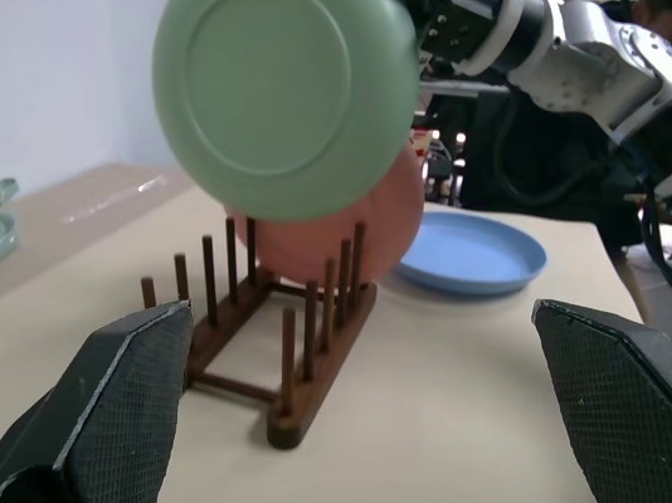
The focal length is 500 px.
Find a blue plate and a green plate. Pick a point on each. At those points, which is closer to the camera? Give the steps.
Blue plate: at (462, 253), depth ≈ 58.3 cm
Green plate: at (286, 69), depth ≈ 28.3 cm
Comparison: 28.3 < 58.3
Closer to the camera: green plate
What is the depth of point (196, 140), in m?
0.31
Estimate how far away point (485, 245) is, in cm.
60.7
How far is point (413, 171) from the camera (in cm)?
39.2
